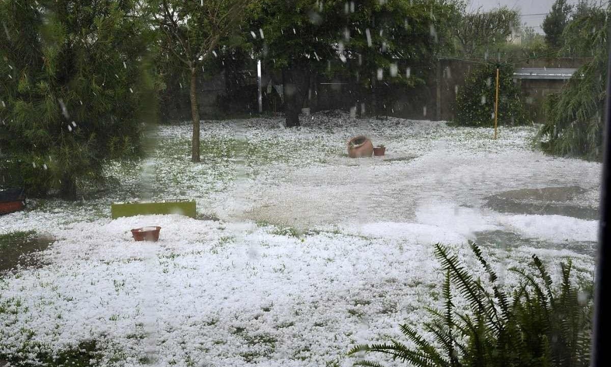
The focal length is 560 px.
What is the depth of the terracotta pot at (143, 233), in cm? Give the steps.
Opposite edges: (130, 231), (160, 231)
Physical span ≈ 34.3 cm
Apparent span = 160 - 130 = 30 px
Depth = focal length × physical span / apparent span = 560 × 34.3 / 30 = 640.3 cm
